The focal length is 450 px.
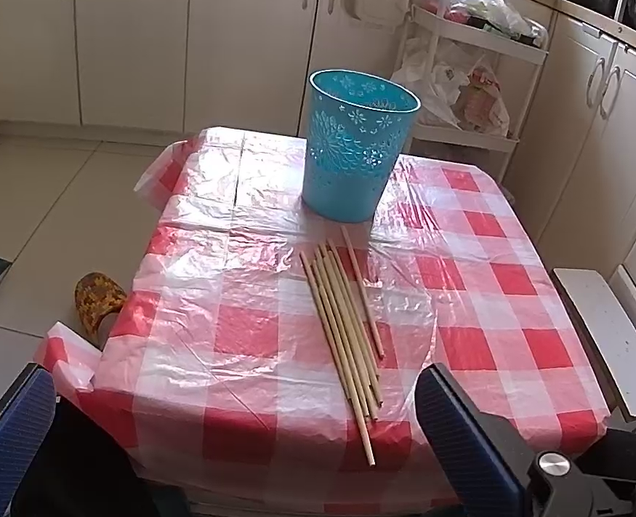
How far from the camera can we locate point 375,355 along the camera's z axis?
1.323 feet

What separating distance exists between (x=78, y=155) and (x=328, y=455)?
53.06 inches

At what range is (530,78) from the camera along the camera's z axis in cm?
116.1

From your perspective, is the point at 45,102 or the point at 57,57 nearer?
the point at 57,57

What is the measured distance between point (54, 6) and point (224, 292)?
123.2 cm

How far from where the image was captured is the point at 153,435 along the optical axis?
316 mm

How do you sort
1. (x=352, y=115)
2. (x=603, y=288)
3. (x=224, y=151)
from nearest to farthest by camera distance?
(x=352, y=115) < (x=224, y=151) < (x=603, y=288)

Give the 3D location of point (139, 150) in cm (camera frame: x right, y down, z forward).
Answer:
(-59.4, -36.7, 138.9)

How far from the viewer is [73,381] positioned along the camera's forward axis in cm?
30.5

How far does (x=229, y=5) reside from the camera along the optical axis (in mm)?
1116

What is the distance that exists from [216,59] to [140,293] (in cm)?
105.6

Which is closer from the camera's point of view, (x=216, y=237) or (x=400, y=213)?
(x=216, y=237)

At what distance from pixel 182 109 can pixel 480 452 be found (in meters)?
1.419

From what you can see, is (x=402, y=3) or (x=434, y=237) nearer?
(x=434, y=237)

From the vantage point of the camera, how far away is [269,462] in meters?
0.331

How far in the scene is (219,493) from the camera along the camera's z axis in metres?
0.356

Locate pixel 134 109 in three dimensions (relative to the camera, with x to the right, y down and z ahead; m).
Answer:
(-0.584, -0.488, 1.308)

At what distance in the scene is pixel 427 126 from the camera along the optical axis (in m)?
1.101

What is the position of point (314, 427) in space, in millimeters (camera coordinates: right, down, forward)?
(1, 129, 328)

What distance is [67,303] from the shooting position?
87.1 cm

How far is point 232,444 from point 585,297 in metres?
0.808

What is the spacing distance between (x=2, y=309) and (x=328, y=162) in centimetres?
79.1

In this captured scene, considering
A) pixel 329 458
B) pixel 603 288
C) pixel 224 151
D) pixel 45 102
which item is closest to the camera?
pixel 329 458
